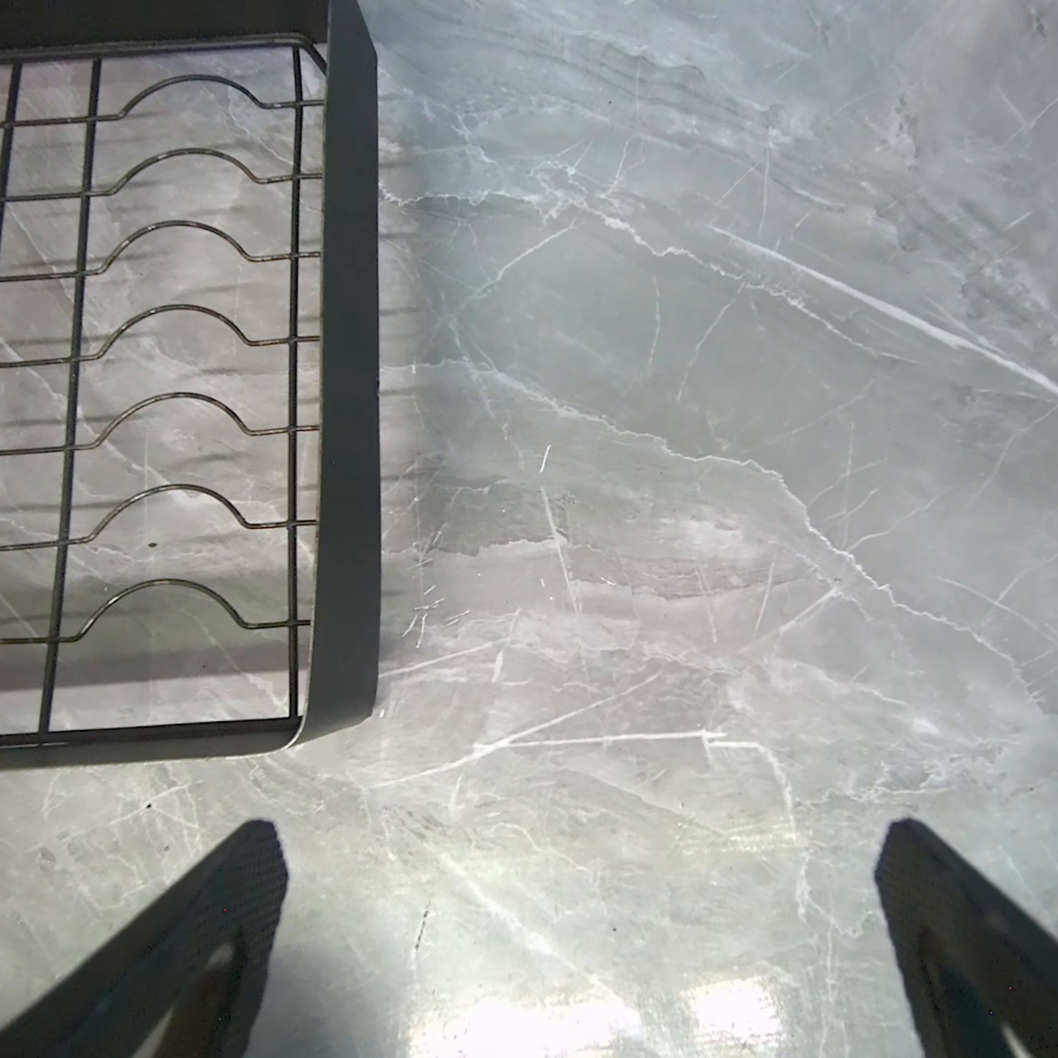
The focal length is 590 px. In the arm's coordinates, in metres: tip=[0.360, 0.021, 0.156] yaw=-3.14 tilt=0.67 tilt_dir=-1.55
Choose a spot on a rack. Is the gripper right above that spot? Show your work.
Rack: pixel (25, 394)
Spot straight below the gripper: (600, 733)
Error right in the image: about -0.250 m
Error up in the image: about 0.129 m
Image right, in the arm's axes = (cos(yaw), sin(yaw)) = (cos(-3.14), sin(-3.14)) = (-1.000, -0.002)
Image up, in the arm's axes = (-sin(yaw), cos(yaw)) = (0.002, -1.000)
Move = error right * image right + error up * image up = -0.250 * (-1.000, -0.002) + 0.129 * (0.002, -1.000) = (0.250, -0.129) m
Goal = tip + move = (0.360, 0.021) + (0.250, -0.129) = (0.610, -0.108) m
Distance to move = sqrt(0.250^2 + (-0.129)^2) = 0.281 m
Lined up (within 0.02 m)? 0.281 >= 0.02, so no
